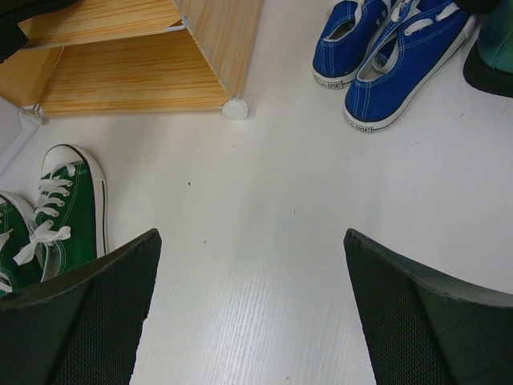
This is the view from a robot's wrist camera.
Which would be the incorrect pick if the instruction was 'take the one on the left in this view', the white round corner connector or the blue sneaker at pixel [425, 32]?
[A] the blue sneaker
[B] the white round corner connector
[A]
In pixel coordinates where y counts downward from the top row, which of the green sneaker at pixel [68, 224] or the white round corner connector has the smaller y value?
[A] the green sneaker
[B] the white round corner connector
[B]
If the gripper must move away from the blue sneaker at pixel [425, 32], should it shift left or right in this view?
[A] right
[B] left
[B]
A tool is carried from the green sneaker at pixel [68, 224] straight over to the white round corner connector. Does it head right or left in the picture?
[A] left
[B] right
[B]
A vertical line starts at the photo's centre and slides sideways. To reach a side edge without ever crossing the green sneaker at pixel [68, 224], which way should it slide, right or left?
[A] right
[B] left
[A]
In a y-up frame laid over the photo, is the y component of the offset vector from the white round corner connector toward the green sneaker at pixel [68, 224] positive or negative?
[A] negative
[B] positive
[A]
